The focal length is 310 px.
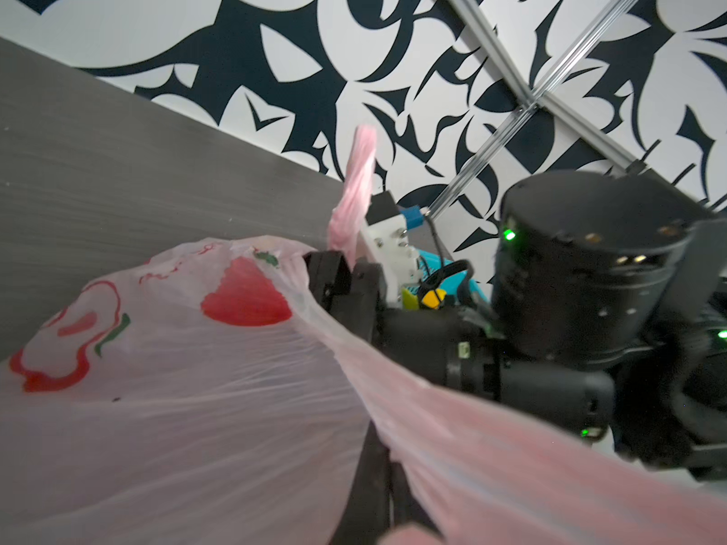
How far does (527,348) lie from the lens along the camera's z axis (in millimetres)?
118

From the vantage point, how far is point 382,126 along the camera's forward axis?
2.311ft

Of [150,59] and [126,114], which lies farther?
[150,59]

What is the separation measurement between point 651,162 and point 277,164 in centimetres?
79.3

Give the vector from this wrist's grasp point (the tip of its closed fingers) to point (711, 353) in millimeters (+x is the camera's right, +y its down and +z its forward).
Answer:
(142, -14, 24)

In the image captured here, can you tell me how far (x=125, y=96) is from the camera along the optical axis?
443mm

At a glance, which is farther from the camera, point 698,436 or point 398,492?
point 698,436

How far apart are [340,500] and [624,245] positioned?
0.821 feet

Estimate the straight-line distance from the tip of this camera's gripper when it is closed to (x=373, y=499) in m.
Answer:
0.032

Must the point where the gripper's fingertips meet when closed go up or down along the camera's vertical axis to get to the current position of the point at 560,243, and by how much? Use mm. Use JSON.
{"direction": "up", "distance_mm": 56}

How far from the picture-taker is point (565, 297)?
0.095m

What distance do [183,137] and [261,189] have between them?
0.124 m

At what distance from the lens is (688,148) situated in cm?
56.8

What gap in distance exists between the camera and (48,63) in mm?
394

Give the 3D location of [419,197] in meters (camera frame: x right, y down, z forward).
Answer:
(0.179, -0.221, 0.935)

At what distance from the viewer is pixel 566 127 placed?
74.0cm

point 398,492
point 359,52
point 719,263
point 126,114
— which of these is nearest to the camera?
point 398,492

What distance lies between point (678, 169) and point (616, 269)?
0.792 metres

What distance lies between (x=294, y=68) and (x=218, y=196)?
0.915ft

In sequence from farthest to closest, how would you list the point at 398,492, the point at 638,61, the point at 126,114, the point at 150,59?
the point at 638,61, the point at 150,59, the point at 126,114, the point at 398,492

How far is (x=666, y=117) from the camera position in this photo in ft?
1.962

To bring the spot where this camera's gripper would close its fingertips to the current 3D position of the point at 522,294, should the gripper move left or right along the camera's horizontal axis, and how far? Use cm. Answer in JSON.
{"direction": "right", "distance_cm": 5.2}

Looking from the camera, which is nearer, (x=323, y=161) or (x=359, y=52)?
(x=359, y=52)

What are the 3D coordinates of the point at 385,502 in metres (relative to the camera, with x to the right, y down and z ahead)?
(0.005, 0.044, 0.064)

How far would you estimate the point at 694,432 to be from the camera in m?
0.113

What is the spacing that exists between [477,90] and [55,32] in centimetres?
76.4

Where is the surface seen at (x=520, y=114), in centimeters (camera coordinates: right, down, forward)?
(44.2, -41.7, 81.1)
